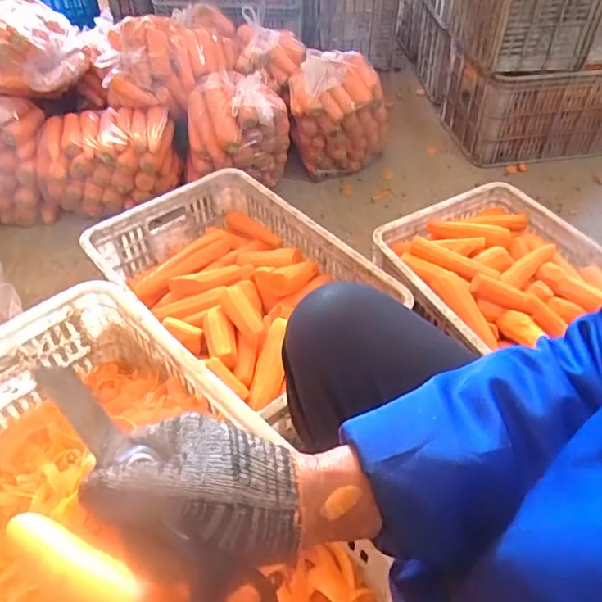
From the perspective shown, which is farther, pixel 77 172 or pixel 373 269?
pixel 77 172

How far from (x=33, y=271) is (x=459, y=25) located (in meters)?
1.397

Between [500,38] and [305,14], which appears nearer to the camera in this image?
[500,38]

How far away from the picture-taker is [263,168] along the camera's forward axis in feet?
4.613

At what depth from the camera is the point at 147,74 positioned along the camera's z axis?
4.622 feet

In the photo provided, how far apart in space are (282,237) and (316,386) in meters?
0.568

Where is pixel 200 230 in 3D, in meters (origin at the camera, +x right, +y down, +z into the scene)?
(-0.215, -0.153, 1.128)

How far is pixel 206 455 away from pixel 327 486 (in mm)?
74

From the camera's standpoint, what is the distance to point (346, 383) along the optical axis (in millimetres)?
507

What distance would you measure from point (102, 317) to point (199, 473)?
60.9 cm

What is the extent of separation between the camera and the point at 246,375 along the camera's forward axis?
823mm

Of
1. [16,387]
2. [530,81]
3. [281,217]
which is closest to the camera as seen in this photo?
[16,387]

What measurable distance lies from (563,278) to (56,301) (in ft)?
2.632

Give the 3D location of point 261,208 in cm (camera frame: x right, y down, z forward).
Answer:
(-8.0, -19.1, 107.1)

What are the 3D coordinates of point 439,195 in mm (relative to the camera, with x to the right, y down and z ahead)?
(400, -306, 1491)

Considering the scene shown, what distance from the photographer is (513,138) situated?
1.509 m

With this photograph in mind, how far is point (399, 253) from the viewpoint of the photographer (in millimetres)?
929

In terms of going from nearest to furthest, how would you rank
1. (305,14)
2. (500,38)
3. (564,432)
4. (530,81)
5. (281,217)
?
(564,432), (281,217), (500,38), (530,81), (305,14)

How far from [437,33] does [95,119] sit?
1.121m

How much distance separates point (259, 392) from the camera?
2.639 ft

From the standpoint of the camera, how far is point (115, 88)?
4.570 feet

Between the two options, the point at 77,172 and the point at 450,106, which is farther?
the point at 450,106

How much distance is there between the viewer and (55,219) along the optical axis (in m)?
1.460
